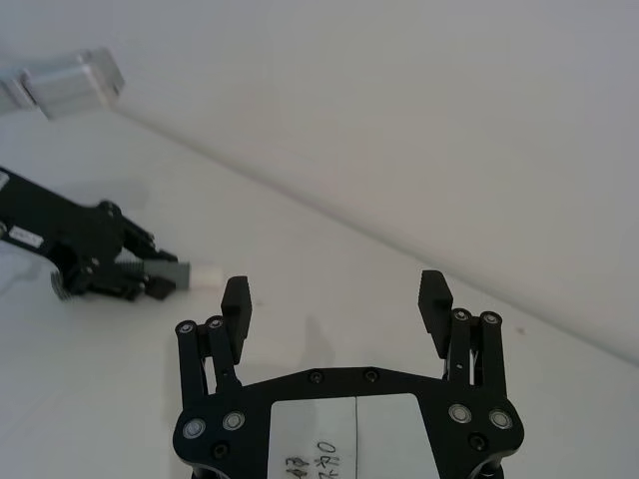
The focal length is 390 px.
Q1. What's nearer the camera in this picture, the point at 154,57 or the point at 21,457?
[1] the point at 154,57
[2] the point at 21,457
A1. [2]

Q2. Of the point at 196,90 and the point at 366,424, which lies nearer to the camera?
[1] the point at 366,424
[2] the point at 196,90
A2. [1]

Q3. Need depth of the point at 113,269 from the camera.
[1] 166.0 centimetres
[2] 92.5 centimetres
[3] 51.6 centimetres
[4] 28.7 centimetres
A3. [4]

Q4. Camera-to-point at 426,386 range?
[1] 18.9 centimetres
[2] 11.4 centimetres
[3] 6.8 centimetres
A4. [2]

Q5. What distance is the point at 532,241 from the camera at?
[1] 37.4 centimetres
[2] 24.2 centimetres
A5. [1]

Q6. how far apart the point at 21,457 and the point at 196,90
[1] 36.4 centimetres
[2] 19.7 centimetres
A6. [1]

